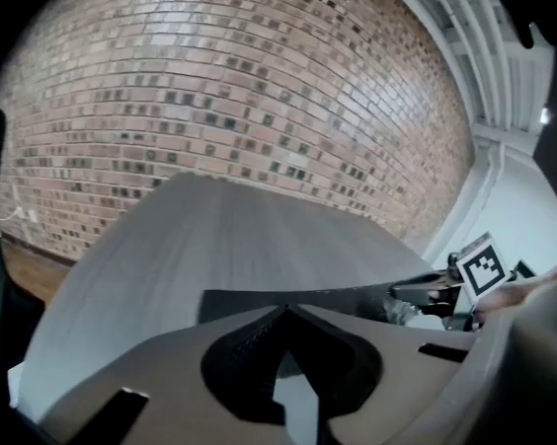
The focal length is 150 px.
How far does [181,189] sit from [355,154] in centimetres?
79.3

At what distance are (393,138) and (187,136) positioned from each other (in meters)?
1.07

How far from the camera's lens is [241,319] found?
7.6 cm

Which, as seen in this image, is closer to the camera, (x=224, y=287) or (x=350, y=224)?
(x=224, y=287)

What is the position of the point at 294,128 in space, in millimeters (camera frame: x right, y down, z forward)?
(64, -400, 573)

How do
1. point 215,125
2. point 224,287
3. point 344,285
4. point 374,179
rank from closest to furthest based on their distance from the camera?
point 224,287
point 344,285
point 215,125
point 374,179

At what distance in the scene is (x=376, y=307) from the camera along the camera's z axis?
0.728 feet

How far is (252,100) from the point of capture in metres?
0.48

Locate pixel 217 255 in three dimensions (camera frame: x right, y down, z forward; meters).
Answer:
(-0.101, 0.053, 0.235)

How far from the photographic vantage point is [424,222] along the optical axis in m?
1.30

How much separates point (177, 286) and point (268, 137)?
0.60 m

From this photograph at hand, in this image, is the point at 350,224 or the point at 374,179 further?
the point at 374,179

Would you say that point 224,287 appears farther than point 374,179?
No

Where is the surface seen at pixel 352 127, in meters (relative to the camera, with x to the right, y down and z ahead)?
(0.352, -0.472, 0.611)

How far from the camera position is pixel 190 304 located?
0.15 metres

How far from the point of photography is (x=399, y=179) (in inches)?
33.61

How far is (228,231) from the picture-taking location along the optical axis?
30.5 centimetres

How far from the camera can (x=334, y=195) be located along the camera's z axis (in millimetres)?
790

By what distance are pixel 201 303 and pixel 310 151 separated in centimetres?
68.5

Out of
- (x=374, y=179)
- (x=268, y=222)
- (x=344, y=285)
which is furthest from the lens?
(x=374, y=179)

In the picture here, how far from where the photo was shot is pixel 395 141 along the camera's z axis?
69.4 cm

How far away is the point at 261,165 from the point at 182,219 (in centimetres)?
43.2

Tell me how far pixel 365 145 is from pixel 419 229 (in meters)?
1.46
